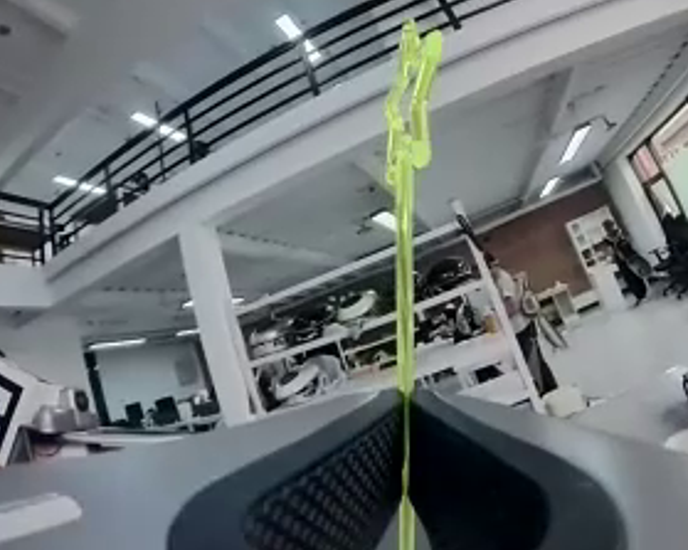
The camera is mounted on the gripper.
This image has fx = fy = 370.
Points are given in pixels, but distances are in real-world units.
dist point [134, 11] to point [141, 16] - 0.2 meters
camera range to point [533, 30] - 2.1 meters
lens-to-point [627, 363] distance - 3.3 meters
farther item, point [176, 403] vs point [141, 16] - point [176, 403]
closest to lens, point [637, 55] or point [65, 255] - point [637, 55]
